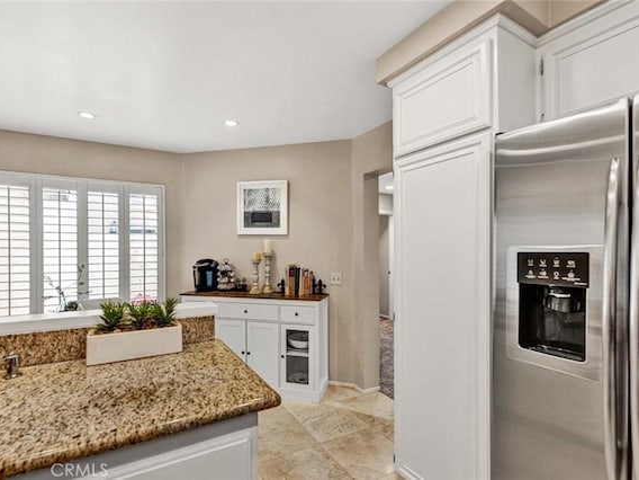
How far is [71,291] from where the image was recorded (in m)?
3.47

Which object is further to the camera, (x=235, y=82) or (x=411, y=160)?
(x=235, y=82)

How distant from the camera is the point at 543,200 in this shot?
1260 millimetres

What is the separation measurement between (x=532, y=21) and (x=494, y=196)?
806mm

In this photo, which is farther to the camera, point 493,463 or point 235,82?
point 235,82

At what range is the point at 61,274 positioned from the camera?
3438 mm

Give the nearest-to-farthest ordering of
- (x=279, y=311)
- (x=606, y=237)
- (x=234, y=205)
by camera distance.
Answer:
1. (x=606, y=237)
2. (x=279, y=311)
3. (x=234, y=205)

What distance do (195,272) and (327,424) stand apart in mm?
2074

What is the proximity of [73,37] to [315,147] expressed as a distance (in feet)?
7.26

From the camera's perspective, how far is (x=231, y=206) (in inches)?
156

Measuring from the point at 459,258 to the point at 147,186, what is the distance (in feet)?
11.7

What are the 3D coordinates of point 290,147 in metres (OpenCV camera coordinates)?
(-0.31, -1.01, 3.74)

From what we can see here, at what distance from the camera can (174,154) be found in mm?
4115

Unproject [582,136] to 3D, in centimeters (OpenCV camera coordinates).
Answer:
(88, -34, 115)

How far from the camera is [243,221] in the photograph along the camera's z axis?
153 inches

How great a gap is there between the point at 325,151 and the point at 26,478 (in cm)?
325

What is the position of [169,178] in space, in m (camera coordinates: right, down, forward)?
(-1.77, -0.72, 4.07)

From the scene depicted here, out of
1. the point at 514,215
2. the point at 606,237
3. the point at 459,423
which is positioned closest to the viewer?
the point at 606,237

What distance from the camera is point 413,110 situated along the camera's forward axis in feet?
6.21

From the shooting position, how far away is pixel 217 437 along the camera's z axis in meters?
1.07

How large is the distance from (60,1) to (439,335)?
2387 millimetres

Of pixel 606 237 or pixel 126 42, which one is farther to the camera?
pixel 126 42

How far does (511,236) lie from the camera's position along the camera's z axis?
54.0 inches
